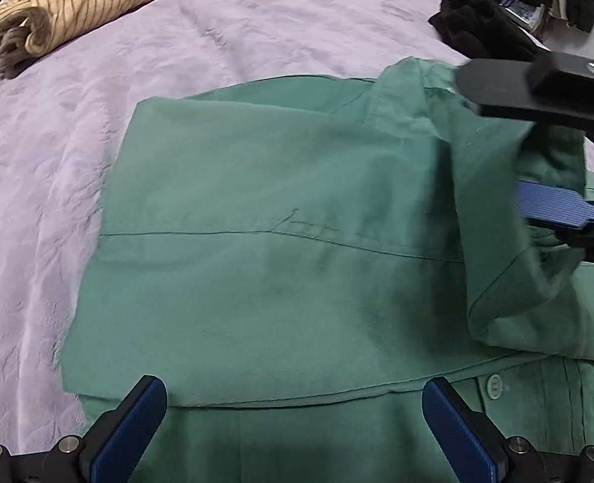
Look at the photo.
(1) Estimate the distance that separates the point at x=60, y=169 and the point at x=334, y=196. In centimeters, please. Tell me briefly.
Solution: Going straight from the point at x=60, y=169 to the point at x=334, y=196 covers 22.0 cm.
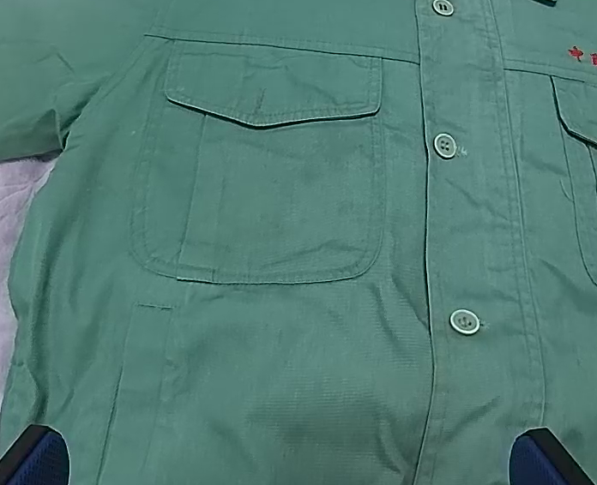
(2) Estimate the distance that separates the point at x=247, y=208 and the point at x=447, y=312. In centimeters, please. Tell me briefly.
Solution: Going straight from the point at x=247, y=208 to the point at x=447, y=312 covers 11.9 cm.
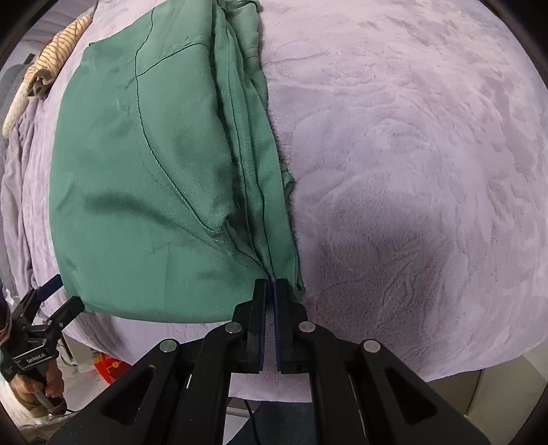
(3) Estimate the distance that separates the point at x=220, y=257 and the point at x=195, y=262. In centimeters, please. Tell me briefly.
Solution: Going straight from the point at x=220, y=257 to the point at x=195, y=262 covers 1.9 cm.
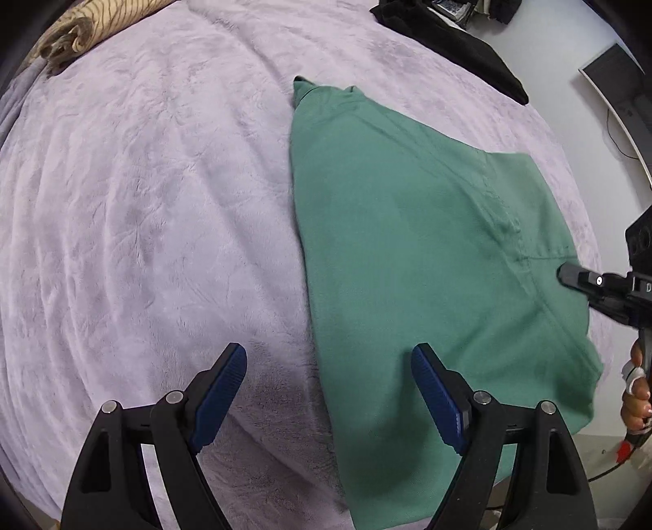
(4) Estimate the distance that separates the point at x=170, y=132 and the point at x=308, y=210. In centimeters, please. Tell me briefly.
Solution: Going straight from the point at x=170, y=132 to the point at x=308, y=210 covers 16.6 cm.
